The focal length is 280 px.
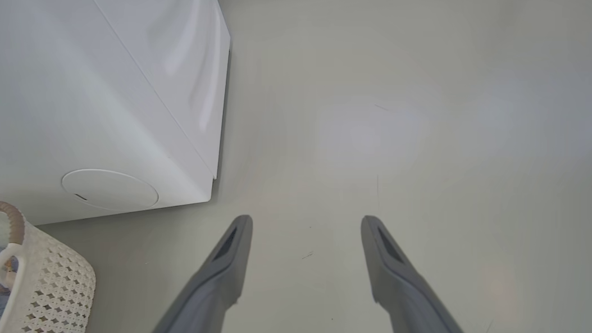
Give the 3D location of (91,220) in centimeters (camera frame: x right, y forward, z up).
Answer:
(-31.4, 41.8, -8.4)

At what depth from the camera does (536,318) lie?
0.866ft

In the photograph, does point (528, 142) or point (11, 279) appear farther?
point (528, 142)

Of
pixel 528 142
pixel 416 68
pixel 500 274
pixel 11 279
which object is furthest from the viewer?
pixel 416 68

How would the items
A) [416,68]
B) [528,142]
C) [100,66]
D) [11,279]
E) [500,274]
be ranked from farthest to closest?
[416,68] > [528,142] > [500,274] > [11,279] > [100,66]

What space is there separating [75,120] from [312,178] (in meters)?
0.275

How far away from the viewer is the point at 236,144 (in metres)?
0.458

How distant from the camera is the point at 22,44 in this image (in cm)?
17.7

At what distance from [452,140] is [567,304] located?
0.755ft

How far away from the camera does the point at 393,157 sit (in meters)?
0.398

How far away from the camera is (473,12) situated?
22.14 inches

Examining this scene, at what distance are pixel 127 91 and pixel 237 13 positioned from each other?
560mm

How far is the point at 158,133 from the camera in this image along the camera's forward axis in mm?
274

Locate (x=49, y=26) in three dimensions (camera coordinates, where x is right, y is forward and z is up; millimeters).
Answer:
(-155, 171, 89)

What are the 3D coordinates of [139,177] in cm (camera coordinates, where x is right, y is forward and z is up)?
(-18.2, 31.9, -1.3)

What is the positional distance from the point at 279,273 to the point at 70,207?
300mm

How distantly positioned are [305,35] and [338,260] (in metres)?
0.482

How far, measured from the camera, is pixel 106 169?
0.995 ft

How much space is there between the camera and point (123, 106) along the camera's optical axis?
0.231 m

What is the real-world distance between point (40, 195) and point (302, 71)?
0.446 m

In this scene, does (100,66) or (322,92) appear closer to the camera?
(100,66)

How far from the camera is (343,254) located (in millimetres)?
331

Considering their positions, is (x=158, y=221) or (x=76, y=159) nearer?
(x=76, y=159)
